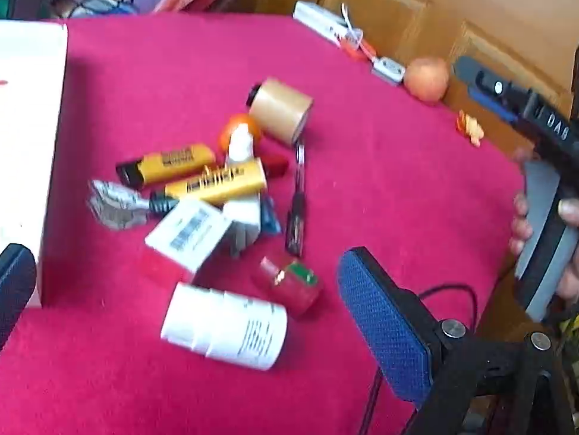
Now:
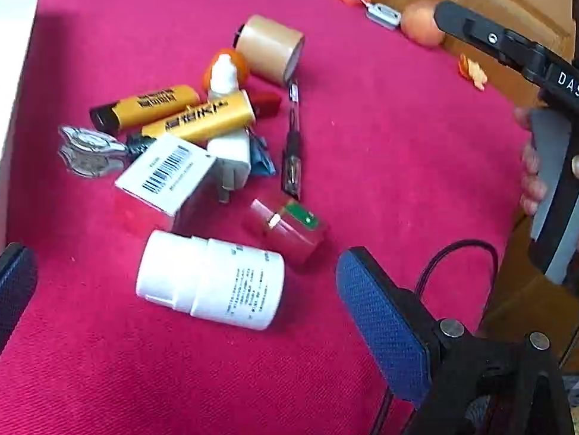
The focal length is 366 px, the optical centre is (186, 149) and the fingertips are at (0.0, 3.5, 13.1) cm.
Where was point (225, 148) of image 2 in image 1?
[239, 211]
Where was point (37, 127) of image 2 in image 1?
[67, 177]
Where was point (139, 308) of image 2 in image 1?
[162, 349]
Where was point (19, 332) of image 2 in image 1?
[55, 366]
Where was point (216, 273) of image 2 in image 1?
[229, 321]
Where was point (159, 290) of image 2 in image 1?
[181, 335]
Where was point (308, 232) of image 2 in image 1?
[308, 288]
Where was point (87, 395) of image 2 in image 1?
[114, 421]
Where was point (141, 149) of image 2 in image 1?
[164, 206]
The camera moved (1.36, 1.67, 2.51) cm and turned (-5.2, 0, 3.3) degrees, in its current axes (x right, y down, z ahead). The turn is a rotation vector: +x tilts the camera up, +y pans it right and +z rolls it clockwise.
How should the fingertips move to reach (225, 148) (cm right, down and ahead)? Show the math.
Same point in image 1: (239, 211)
Lens distortion: small
Without the rotation = (239, 211) rotated by (5.2, 0, -3.3) degrees = (241, 174)
Parallax in y = 174 - 148 = 26 px
Pixels from centre = 174 - 149 = 25 px
Depth = (focal length * move down - pixels from centre * move ahead) / parallax = (366 * 1.67 - 25 * 2.51) / 26 = (611.22 - 62.75) / 26 = 548.47 / 26 = 21.1 cm
Right of the camera = (x - centre x) * depth / focal length = (225 - 186) * 21.1 / 366 = 2.2 cm
Down from the camera = (y - centre y) * depth / focal length = (148 - 149) * 21.1 / 366 = -0.1 cm
From the fingertips = (right, down, depth) - fingertips = (2.2, -0.1, 21.1) - (0.0, 3.5, 13.1) = (2.2, -3.6, 8.0) cm
Between the fingers? no
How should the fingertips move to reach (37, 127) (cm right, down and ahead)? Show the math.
Same point in image 1: (67, 177)
Lens distortion: too large to triangulate
Estimated depth ~ 22.5 cm
Right of the camera ~ -9.7 cm
Down from the camera ~ -1.5 cm
From the fingertips = (right, down, depth) - fingertips = (-9.7, -1.5, 22.5) - (0.0, 3.5, 13.1) = (-9.7, -5.0, 9.4) cm
Between the fingers? no
